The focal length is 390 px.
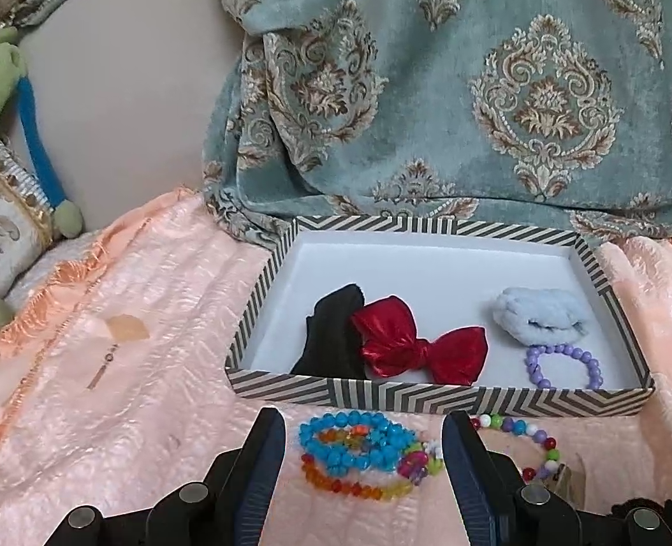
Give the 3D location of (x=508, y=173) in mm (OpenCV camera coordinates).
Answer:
(218, -134, 463)

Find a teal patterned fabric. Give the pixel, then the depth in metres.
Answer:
(493, 69), 0.438 metres

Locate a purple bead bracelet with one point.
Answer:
(562,365)

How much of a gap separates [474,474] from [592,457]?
21.4cm

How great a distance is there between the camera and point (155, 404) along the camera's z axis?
0.858ft

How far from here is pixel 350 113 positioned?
1.622 feet

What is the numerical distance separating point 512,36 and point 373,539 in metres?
0.575

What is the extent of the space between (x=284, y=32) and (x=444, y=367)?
435mm

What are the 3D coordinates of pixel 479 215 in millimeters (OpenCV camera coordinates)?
(176, -75, 465)

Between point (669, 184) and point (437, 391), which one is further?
point (669, 184)

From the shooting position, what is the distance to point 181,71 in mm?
529

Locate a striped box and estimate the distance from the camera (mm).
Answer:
[431,401], 252 mm

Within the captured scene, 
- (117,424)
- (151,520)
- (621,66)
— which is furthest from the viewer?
(621,66)

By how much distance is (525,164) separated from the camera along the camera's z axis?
460mm

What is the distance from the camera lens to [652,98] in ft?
1.190

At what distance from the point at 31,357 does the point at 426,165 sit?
0.541 metres

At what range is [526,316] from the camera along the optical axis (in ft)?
0.937

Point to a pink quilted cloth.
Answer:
[111,420]

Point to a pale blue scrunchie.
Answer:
[539,311]

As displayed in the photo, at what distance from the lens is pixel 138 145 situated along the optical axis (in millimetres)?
602

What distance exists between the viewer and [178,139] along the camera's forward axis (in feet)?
1.938

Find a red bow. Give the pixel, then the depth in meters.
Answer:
[417, 347], 0.290 meters

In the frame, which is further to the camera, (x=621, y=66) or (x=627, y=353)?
(x=621, y=66)
